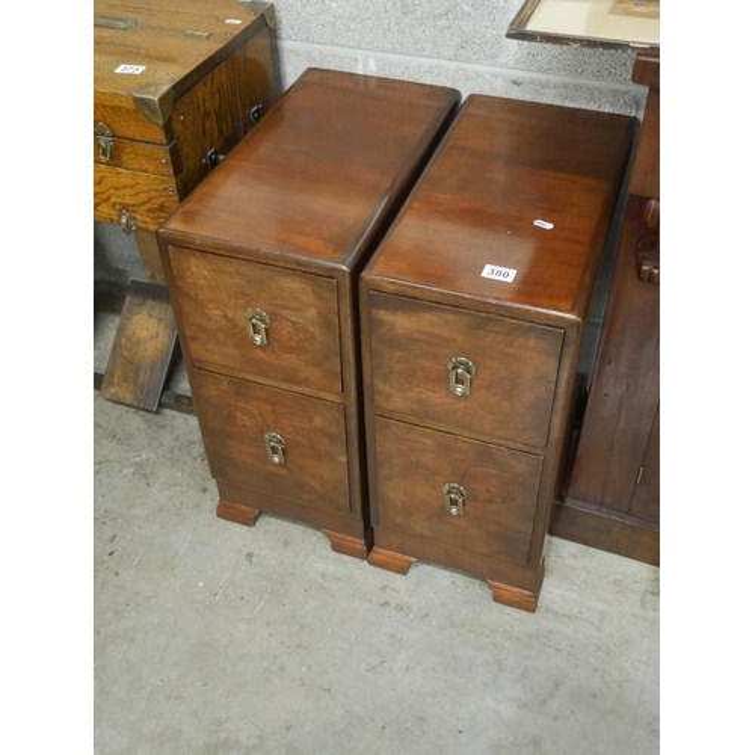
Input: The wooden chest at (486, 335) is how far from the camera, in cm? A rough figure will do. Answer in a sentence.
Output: The camera is separated from the wooden chest at (486, 335) by 180 centimeters.
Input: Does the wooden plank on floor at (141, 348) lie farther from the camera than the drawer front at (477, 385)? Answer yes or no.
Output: Yes
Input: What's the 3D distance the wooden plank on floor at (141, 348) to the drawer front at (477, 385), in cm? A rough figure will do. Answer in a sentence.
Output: From the wooden plank on floor at (141, 348) to the drawer front at (477, 385) it is 94 centimeters.
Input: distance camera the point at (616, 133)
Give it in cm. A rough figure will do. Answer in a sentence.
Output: The distance between the lens and the point at (616, 133) is 204 centimeters.
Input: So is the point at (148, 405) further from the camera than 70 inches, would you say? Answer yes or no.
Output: Yes
